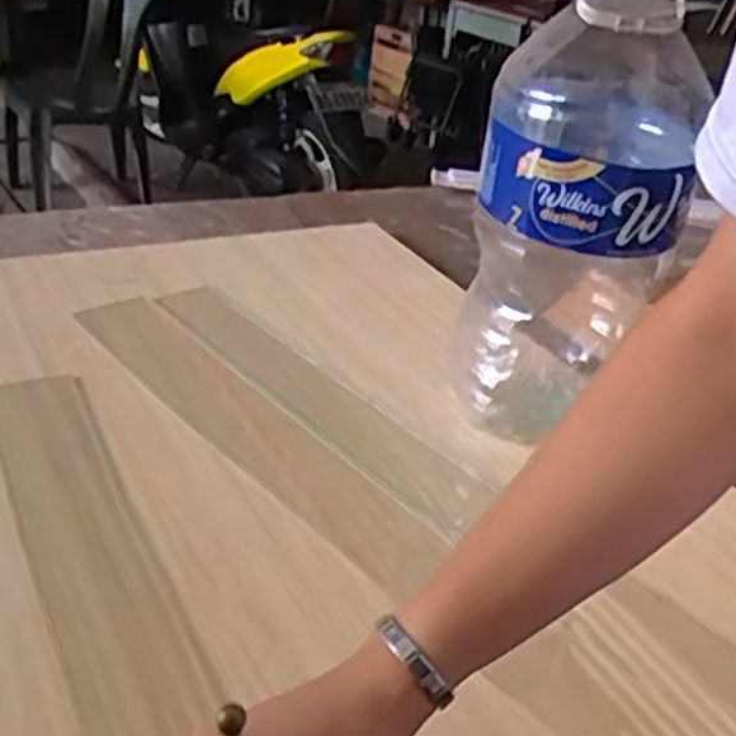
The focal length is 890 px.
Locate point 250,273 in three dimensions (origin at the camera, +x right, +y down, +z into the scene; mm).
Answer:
(-133, -108, 1015)

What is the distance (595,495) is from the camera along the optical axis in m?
0.408

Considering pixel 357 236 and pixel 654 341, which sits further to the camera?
pixel 357 236

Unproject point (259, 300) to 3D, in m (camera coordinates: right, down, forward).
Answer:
(-0.116, -0.073, 0.959)

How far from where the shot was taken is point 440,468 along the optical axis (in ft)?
2.631

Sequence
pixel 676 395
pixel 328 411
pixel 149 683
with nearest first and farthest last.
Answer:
pixel 676 395 < pixel 149 683 < pixel 328 411

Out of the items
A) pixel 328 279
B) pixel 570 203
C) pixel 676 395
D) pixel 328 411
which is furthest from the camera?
pixel 328 279

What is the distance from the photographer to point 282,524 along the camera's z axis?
65.4cm

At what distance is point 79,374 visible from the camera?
0.790 m

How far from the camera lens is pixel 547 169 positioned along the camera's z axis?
0.625m

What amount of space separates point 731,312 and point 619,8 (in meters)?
0.298

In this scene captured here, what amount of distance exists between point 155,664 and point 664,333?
0.360m

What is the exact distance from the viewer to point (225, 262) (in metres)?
1.032

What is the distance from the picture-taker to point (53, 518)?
0.639 meters

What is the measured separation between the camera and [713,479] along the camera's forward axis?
1.352 feet

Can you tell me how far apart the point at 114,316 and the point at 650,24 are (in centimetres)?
55.7

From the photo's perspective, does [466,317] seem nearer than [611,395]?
No

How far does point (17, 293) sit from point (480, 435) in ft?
1.588

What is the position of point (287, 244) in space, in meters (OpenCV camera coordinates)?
(-0.099, -0.153, 1.096)

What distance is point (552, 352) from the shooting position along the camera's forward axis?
867 mm

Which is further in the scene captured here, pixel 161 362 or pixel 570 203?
pixel 161 362

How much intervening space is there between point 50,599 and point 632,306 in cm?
48.7

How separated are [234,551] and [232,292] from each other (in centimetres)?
40.3
